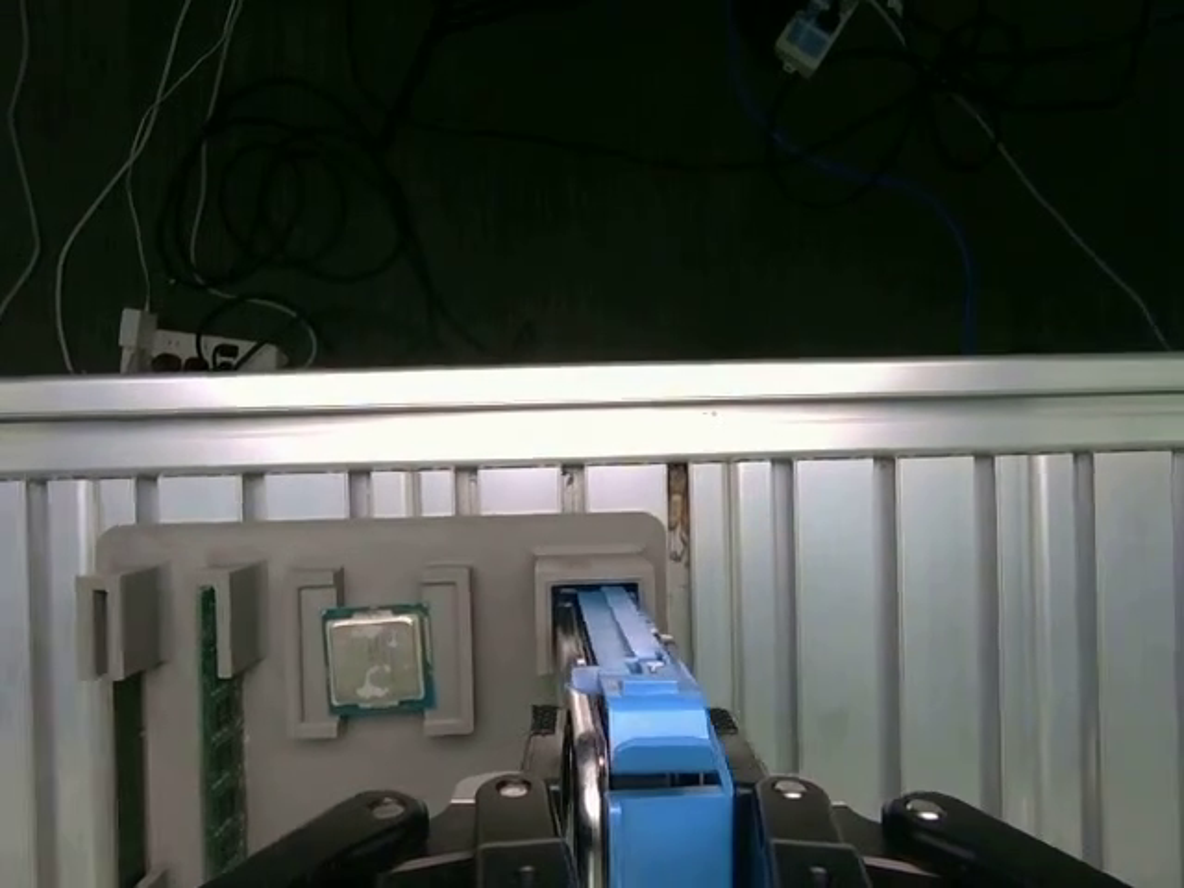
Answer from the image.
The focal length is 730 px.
Is the width of the processor too great for fingers that open to 0.02 metres? Reply YES or NO.

YES.

With the blue-framed disk as the goal, is the required motion of the grey parts tray at <261, 557> to the left or to the right in the image?

right

The processor is the target. Which way does the blue-framed disk have to move in the image to reach it, right or left?

left

Tell me: is the blue-framed disk closer to or farther from the camera than the grey parts tray at <261, 557>?

closer

